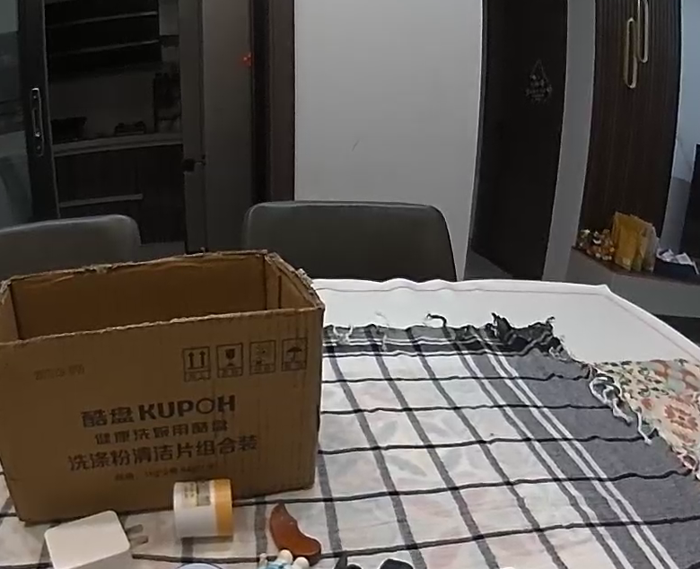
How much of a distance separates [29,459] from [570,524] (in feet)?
1.357

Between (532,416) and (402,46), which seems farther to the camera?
(402,46)

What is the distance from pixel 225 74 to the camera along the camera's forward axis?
170.8cm

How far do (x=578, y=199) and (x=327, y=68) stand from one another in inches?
73.86

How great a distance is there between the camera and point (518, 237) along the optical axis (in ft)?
11.617

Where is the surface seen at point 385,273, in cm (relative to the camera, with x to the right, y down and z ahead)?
(6.1, -2.0, 95.6)

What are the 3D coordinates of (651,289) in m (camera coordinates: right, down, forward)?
(1.587, -0.066, 2.621)

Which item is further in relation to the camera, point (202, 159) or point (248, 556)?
point (202, 159)

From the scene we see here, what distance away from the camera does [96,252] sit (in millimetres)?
796

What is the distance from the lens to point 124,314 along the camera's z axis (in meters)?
0.451

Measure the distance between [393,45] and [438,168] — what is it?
41.7 centimetres

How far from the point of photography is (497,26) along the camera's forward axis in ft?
11.757

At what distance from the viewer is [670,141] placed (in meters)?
2.811

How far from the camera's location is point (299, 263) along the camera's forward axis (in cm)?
91.8

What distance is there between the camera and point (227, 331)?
336 millimetres

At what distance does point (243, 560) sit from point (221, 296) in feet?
0.760

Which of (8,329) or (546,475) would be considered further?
(546,475)

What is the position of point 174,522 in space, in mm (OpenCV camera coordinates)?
(-115, 156, 327)

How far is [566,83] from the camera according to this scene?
9.541 ft

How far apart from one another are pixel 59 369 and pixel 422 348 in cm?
45.7

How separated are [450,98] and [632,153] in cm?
168.1

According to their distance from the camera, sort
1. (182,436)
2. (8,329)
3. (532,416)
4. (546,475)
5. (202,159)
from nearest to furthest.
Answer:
(182,436) → (8,329) → (546,475) → (532,416) → (202,159)

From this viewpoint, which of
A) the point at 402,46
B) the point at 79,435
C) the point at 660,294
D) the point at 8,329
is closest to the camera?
the point at 79,435
